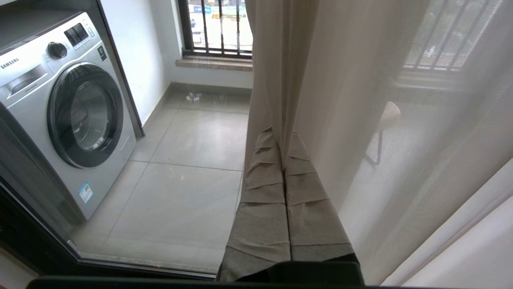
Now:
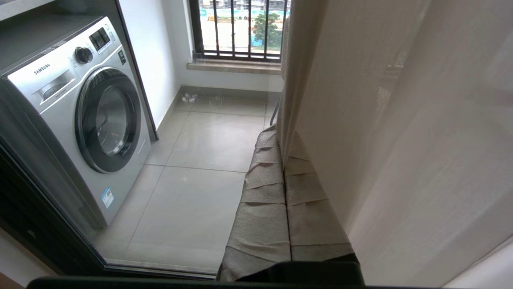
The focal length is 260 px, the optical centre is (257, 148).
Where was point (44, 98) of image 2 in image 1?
[12, 93]
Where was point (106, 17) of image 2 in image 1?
[84, 13]
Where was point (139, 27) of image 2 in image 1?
[122, 23]
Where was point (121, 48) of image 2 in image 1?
[101, 44]
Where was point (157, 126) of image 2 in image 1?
[143, 122]
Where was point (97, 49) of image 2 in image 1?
[74, 44]
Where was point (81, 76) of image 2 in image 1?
[54, 71]
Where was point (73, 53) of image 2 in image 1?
[46, 48]
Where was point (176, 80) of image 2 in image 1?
[165, 76]
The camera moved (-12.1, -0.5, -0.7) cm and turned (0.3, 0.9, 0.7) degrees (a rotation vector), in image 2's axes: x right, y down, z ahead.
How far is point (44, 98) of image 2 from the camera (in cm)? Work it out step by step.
Match in image 1: (12, 93)
Lens distortion: small
With the camera's turn undone = (12, 93) rotated by (-0.3, -0.9, -0.7) degrees = (4, 97)
Disparity in x = 4 - 44 = -40 px
Pixels from centre = 4 - 257 = -253 px
Depth = (focal length * move right - pixels from centre * move ahead) / disparity = (260 * (-12.1) - (-253) * (-0.7)) / (-40) = (-3146 - 177.1) / (-40) = -3323.1 / (-40) = 83.1 cm
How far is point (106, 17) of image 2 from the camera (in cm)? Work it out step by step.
Match in image 1: (84, 13)
Lens distortion: small
With the camera's turn undone = (84, 13) rotated by (-0.3, -0.9, -0.7) degrees = (77, 15)
Disparity in x = 77 - 106 = -29 px
Pixels from centre = 77 - 257 = -180 px
Depth = (focal length * move right - pixels from centre * move ahead) / disparity = (260 * (-12.1) - (-180) * (-0.7)) / (-29) = (-3146 - 126) / (-29) = -3272 / (-29) = 112.8 cm
